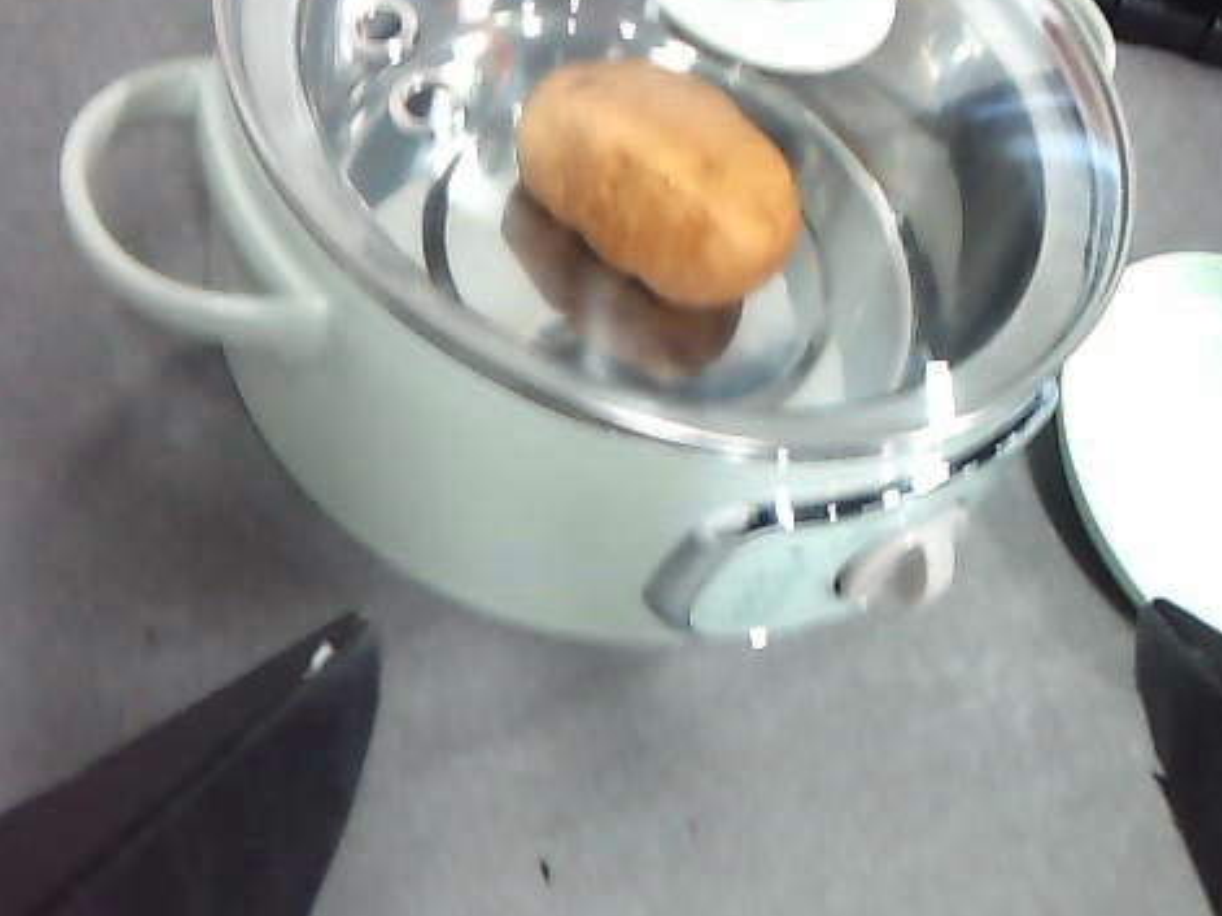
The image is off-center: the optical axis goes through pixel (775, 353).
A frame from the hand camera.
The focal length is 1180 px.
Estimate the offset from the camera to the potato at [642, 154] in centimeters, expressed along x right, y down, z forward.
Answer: (-3.9, -5.8, 34.0)
